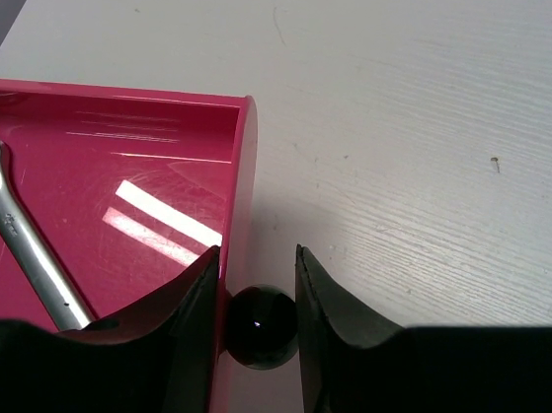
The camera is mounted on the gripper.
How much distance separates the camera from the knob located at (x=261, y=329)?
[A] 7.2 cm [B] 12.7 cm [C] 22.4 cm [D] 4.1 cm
[B] 12.7 cm
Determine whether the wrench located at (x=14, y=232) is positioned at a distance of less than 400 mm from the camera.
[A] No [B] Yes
[B] Yes
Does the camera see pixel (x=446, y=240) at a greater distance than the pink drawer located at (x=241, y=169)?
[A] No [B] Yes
[B] Yes
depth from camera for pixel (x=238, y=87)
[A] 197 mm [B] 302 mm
[B] 302 mm
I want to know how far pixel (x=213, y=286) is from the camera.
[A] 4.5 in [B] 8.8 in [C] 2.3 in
[A] 4.5 in
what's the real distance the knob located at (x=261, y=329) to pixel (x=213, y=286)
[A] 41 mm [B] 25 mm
[B] 25 mm
